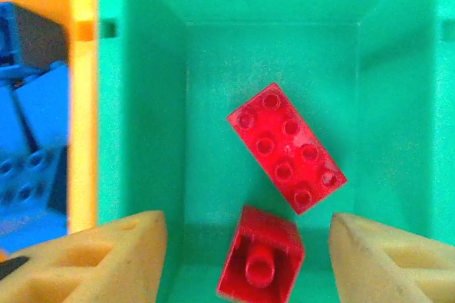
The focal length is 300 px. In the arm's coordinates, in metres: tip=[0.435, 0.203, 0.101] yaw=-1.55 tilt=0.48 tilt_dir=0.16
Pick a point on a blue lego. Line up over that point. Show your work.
Blue lego: at (33, 41)
Going straight down, the gripper lands at: (257, 177)
Error right in the picture ≈ -0.112 m
Error up in the picture ≈ 0.072 m
Picture right, in the arm's axes = (cos(yaw), sin(yaw)) = (cos(-1.55), sin(-1.55)) = (0.021, -1.000)
Picture up, in the arm's axes = (-sin(yaw), cos(yaw)) = (1.000, 0.021)
Move = error right × picture right + error up × picture up = -0.112 × (0.021, -1.000) + 0.072 × (1.000, 0.021) = (0.070, 0.114) m
Goal = tip + move = (0.435, 0.203) + (0.070, 0.114) = (0.505, 0.317) m
Length of the move = √(0.070² + 0.114²) = 0.134 m
Lined up already (within 0.02 m)? 0.134 ≥ 0.02, so no
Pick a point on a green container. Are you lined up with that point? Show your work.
Green container: at (348, 19)
Going straight down, the gripper lands at: (257, 177)
Error right in the picture ≈ 0.050 m
Error up in the picture ≈ 0.088 m
Picture right, in the arm's axes = (cos(yaw), sin(yaw)) = (cos(-1.55), sin(-1.55)) = (0.021, -1.000)
Picture up, in the arm's axes = (-sin(yaw), cos(yaw)) = (1.000, 0.021)
Move = error right × picture right + error up × picture up = 0.050 × (0.021, -1.000) + 0.088 × (1.000, 0.021) = (0.089, -0.048) m
Goal = tip + move = (0.435, 0.203) + (0.089, -0.048) = (0.524, 0.155) m
Length of the move = √(0.089² + (-0.048)²) = 0.101 m
Lined up (within 0.02 m)? 0.101 ≥ 0.02, so no
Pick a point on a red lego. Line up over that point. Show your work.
Red lego: at (270, 126)
Going straight down, the gripper lands at: (257, 177)
Error right in the picture ≈ 0.008 m
Error up in the picture ≈ 0.031 m
Picture right, in the arm's axes = (cos(yaw), sin(yaw)) = (cos(-1.55), sin(-1.55)) = (0.021, -1.000)
Picture up, in the arm's axes = (-sin(yaw), cos(yaw)) = (1.000, 0.021)
Move = error right × picture right + error up × picture up = 0.008 × (0.021, -1.000) + 0.031 × (1.000, 0.021) = (0.031, -0.007) m
Goal = tip + move = (0.435, 0.203) + (0.031, -0.007) = (0.466, 0.196) m
Length of the move = √(0.031² + (-0.007)²) = 0.032 m
Lined up already (within 0.02 m)? 0.032 ≥ 0.02, so no
